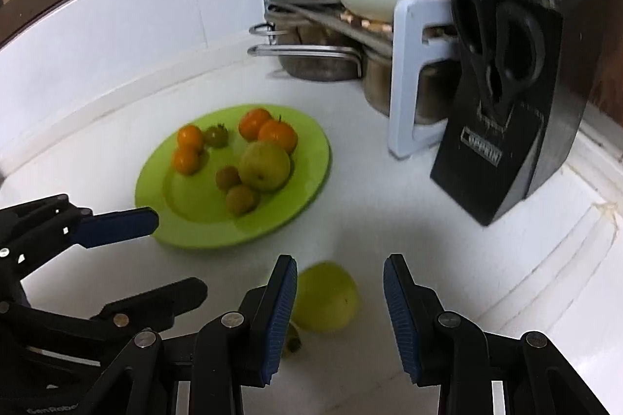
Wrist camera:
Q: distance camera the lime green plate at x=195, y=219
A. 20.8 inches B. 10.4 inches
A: B. 10.4 inches
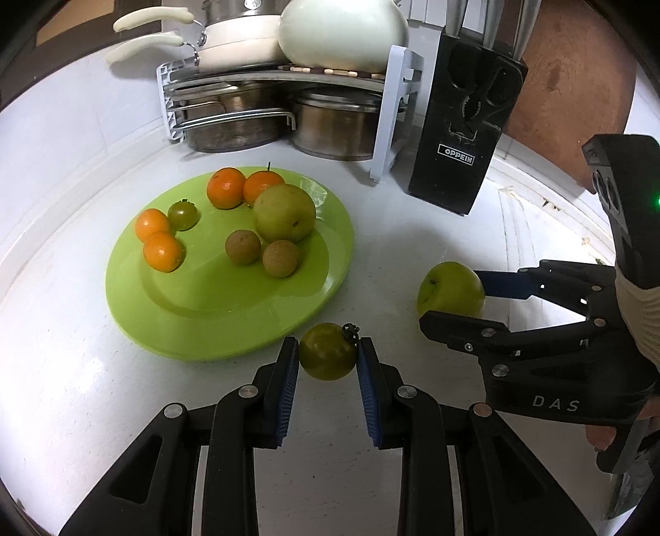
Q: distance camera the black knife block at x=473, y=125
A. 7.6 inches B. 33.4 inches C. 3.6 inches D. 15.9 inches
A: A. 7.6 inches
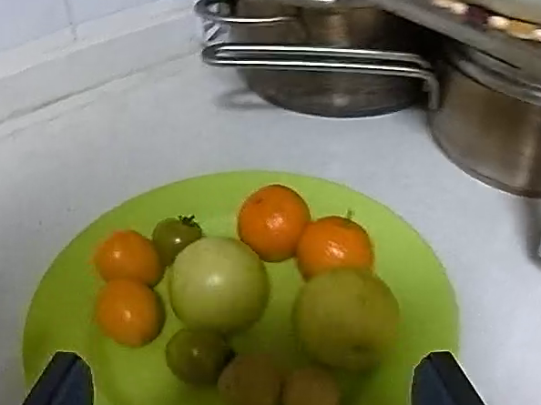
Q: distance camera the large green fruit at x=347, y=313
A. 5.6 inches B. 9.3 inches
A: B. 9.3 inches
